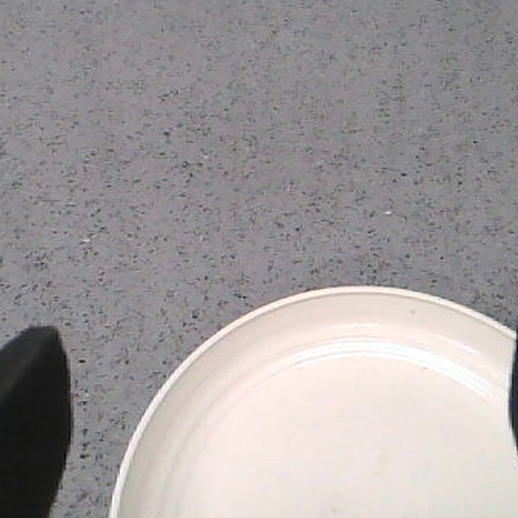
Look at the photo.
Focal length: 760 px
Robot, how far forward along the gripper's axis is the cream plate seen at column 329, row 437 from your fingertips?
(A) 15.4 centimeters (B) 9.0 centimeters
(A)

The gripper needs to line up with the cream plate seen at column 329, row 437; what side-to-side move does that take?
Right 2.0 centimeters

